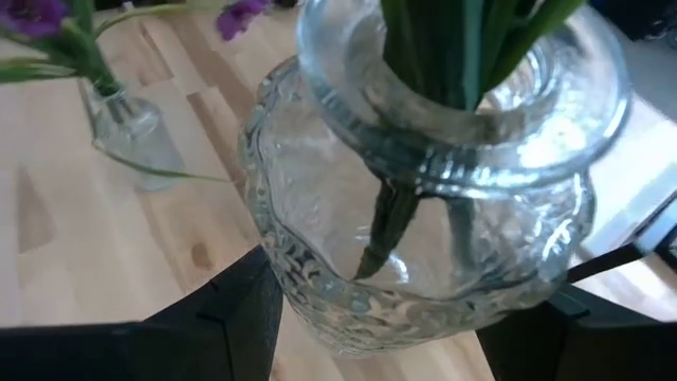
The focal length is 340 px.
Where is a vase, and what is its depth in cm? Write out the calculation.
Position in the image: (132, 138)
Endpoints: (103, 151), (164, 124)
Span in the image = √((164 - 103)² + (151 - 124)²) = 67 px
Real span ≈ 6.2 cm
Depth = focal length · real span / span in the image = 340 · 6.2 / 67 = 31.5 cm
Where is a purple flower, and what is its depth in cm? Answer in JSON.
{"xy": [32, 17], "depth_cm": 16.2}
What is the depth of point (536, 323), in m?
0.068
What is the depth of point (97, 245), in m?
0.349
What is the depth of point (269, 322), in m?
0.085
